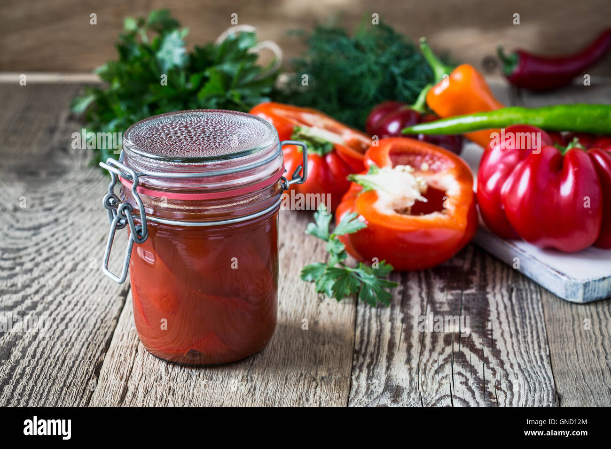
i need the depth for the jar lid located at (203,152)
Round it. About 52 centimetres.
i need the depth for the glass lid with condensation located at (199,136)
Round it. About 54 centimetres.
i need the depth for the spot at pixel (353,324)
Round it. About 62 centimetres.
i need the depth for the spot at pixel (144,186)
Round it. About 53 centimetres.
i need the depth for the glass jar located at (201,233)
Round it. About 53 centimetres.
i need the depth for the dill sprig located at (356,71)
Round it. About 91 centimetres.
